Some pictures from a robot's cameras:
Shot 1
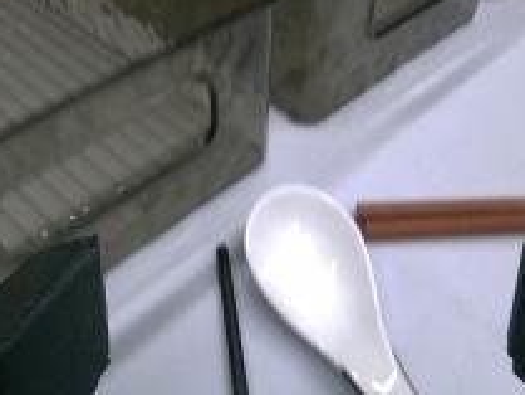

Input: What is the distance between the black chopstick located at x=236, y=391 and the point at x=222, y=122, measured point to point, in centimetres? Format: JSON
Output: {"result_cm": 9.4}
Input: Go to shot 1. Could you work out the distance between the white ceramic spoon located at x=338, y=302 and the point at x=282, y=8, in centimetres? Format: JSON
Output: {"result_cm": 12.1}
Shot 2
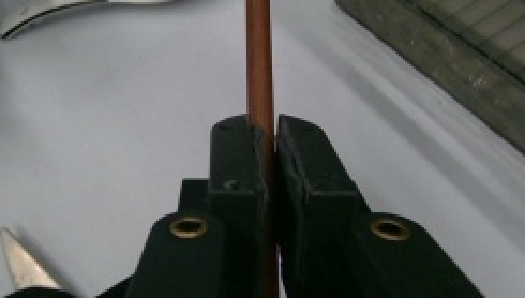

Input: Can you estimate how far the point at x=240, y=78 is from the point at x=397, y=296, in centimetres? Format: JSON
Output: {"result_cm": 17.4}
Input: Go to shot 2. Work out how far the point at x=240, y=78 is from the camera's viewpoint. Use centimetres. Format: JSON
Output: {"result_cm": 22.3}
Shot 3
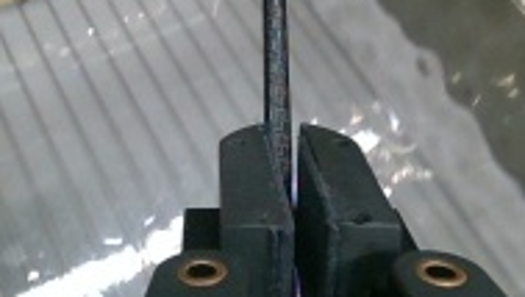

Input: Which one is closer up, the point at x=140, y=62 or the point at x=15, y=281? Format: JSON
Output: {"result": "point at x=15, y=281"}
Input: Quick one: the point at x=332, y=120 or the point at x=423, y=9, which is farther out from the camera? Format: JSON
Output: {"result": "point at x=332, y=120"}
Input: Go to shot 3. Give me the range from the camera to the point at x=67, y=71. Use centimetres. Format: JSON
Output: {"result_cm": 20.5}
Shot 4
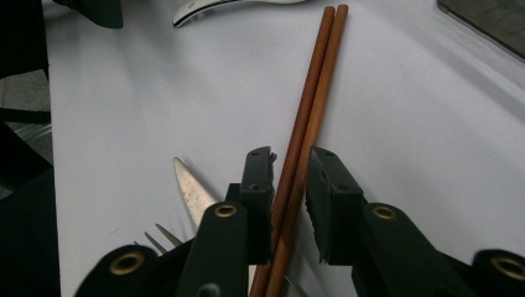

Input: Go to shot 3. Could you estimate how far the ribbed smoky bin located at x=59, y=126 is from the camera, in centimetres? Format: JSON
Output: {"result_cm": 19.5}
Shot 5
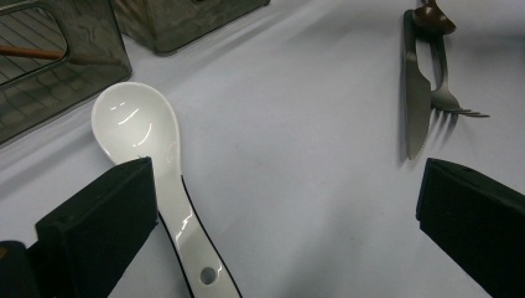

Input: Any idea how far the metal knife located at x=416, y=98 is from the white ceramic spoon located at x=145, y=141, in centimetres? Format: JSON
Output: {"result_cm": 18.9}
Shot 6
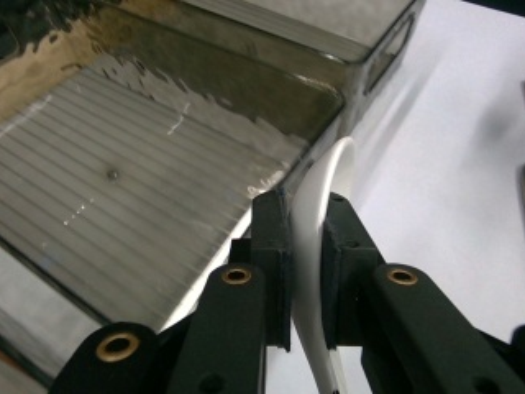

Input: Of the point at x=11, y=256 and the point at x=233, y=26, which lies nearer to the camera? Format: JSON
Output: {"result": "point at x=11, y=256"}
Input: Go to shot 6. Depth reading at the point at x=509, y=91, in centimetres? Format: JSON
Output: {"result_cm": 31.2}
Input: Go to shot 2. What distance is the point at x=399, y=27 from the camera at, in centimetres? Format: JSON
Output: {"result_cm": 20.8}
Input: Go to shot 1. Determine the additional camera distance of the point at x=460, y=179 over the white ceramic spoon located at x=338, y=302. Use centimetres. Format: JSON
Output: {"result_cm": 5.6}
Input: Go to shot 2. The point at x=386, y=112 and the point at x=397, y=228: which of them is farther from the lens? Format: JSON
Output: {"result": "point at x=386, y=112"}
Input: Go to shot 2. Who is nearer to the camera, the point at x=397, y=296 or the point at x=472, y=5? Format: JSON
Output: {"result": "point at x=397, y=296"}
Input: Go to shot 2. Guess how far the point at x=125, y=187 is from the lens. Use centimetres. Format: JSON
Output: {"result_cm": 19.8}
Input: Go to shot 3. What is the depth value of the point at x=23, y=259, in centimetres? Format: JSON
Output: {"result_cm": 17.4}
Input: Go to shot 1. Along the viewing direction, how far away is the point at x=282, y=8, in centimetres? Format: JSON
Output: {"result_cm": 22.6}
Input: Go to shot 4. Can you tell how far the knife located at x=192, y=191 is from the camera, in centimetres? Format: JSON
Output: {"result_cm": 13.6}
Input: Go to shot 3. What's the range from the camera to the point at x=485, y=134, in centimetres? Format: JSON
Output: {"result_cm": 18.2}
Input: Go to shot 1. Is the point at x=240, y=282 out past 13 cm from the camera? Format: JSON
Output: {"result": true}
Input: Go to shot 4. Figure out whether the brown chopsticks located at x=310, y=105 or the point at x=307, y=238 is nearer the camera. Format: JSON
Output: {"result": "point at x=307, y=238"}
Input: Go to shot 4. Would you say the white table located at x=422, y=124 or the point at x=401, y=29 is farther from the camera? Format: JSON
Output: {"result": "point at x=401, y=29"}
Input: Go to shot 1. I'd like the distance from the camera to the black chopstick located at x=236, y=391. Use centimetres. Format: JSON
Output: {"result_cm": 17.1}
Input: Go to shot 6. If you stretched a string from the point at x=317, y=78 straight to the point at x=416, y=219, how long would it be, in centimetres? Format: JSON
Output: {"result_cm": 11.3}
